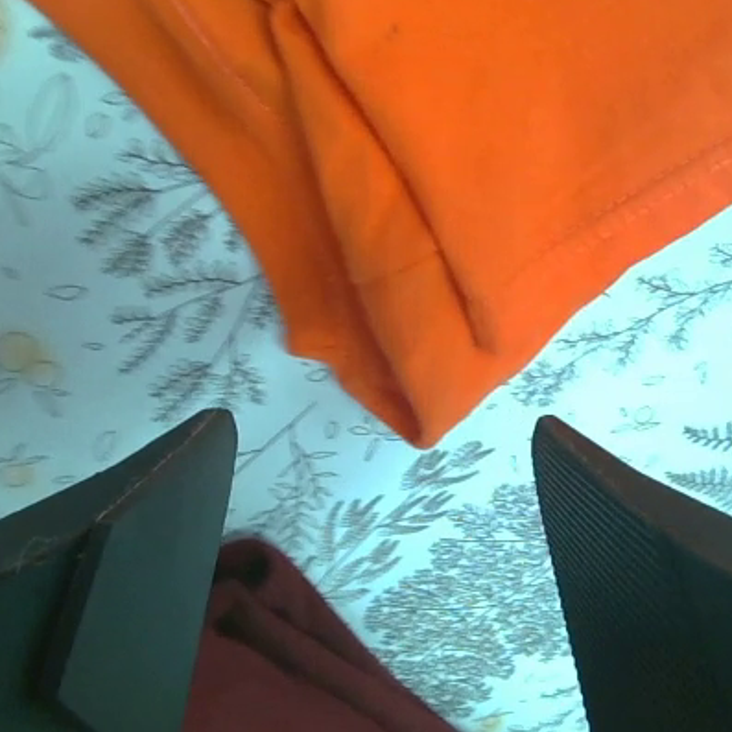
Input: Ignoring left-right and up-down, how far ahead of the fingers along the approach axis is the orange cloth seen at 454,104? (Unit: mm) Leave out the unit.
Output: 72
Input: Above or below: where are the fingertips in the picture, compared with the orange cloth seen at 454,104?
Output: below
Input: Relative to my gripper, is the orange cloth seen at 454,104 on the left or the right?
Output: right
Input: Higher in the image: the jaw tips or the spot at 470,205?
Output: the spot at 470,205
